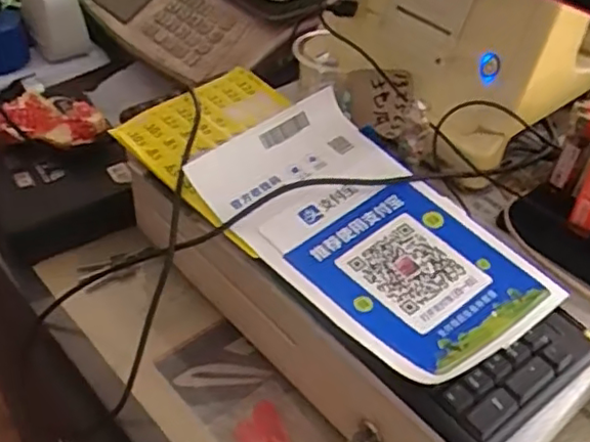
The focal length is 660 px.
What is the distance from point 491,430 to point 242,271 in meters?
0.217

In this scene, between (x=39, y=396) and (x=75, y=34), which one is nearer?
(x=39, y=396)

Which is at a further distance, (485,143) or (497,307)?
(485,143)

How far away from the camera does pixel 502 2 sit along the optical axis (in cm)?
52.5

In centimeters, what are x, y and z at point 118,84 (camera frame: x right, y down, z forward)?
(-21.6, -16.7, 80.6)

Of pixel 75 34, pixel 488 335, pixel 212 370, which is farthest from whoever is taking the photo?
pixel 75 34

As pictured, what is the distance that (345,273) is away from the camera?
46.9 centimetres

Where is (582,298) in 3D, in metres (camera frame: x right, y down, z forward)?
(0.214, 0.058, 0.487)

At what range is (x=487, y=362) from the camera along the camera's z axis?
41.5cm

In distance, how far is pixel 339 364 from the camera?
47.3 cm

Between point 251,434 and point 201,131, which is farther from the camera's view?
point 201,131

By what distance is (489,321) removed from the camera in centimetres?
43.6

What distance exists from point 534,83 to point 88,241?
0.435m

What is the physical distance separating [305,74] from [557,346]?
31.9 cm

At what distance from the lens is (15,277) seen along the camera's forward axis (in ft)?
2.112

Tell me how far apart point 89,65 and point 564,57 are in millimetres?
569

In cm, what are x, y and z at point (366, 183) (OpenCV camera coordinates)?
(5.7, -3.0, 52.3)

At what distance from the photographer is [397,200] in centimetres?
51.3

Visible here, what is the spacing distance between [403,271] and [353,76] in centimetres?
20.9

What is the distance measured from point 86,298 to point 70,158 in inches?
5.77

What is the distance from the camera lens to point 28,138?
671 millimetres

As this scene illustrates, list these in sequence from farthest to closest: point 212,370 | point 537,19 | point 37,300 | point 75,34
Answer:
point 75,34
point 37,300
point 212,370
point 537,19

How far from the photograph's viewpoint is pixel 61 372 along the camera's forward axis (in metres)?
0.627
